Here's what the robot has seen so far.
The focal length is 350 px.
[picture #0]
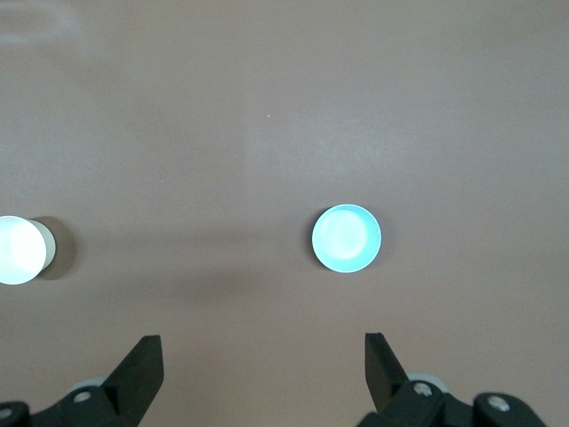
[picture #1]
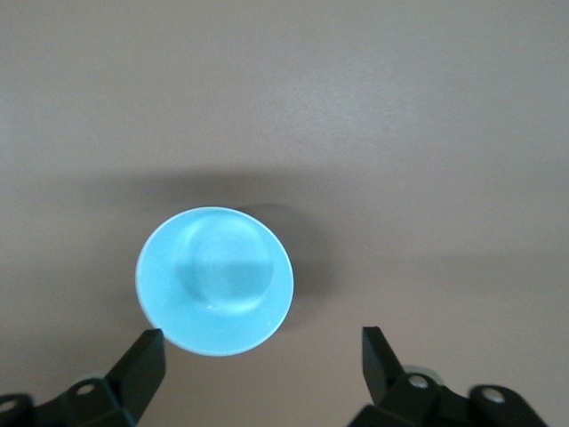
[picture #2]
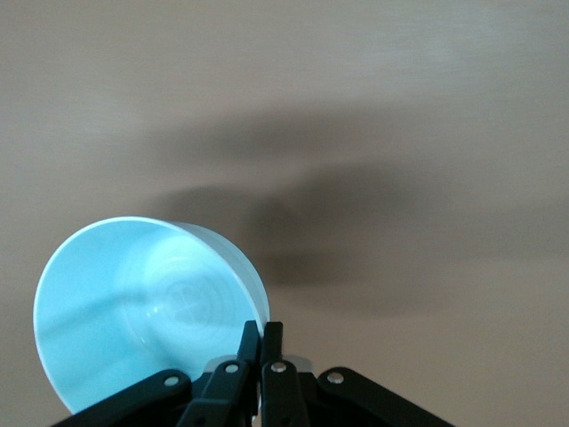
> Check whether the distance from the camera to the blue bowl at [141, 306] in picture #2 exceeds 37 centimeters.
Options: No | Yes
No
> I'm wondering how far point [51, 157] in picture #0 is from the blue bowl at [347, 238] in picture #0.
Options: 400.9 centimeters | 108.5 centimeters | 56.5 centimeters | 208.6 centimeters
56.5 centimeters
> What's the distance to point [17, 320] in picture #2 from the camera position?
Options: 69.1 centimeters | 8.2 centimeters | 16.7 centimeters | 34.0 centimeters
34.0 centimeters
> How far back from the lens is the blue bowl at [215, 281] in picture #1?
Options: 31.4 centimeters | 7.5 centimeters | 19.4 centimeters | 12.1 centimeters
31.4 centimeters
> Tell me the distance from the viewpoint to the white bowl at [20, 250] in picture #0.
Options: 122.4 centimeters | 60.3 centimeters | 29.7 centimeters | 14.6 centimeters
60.3 centimeters
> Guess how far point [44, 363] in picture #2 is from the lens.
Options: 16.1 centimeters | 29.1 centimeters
16.1 centimeters
